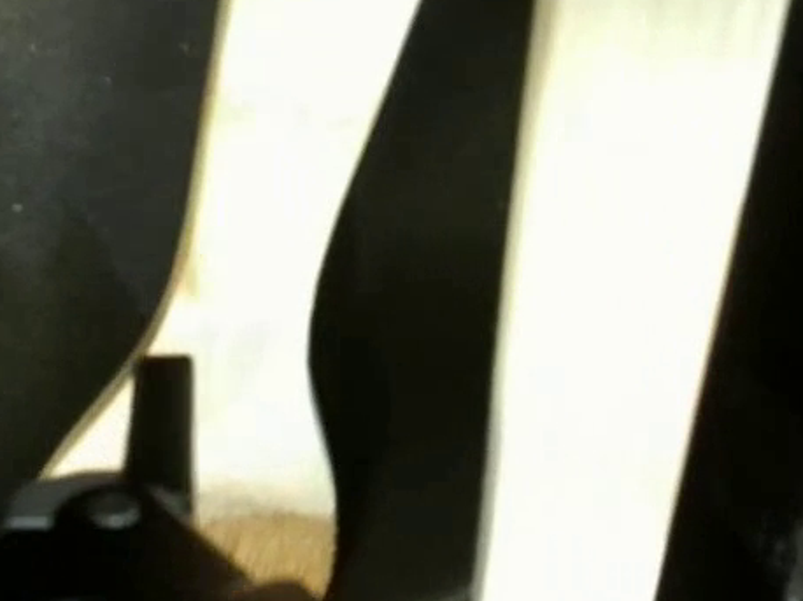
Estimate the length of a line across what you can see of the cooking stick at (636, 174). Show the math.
Actual span ≈ 2.3 cm
Endpoints: (517, 158), (748, 189)
Span in the image = √((748 − 517)² + (189 − 158)²) = 233 px
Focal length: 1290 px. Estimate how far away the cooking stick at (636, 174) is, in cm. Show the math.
Depth = focal length × actual span / span in the image = 1290 × 2.3 / 233 = 12.7 cm
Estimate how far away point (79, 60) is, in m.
0.225
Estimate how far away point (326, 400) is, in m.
0.242
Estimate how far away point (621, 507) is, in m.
0.144
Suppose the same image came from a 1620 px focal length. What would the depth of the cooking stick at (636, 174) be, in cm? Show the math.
Depth = focal length × actual span / span in the image = 1620 × 2.3 / 233 = 16.0 cm
